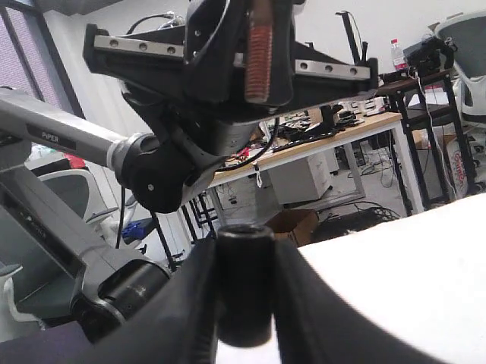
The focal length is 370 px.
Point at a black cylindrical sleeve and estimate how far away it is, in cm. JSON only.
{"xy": [244, 304], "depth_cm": 10.5}
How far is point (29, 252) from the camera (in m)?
1.99
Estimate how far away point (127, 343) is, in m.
0.07
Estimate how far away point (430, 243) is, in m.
0.59
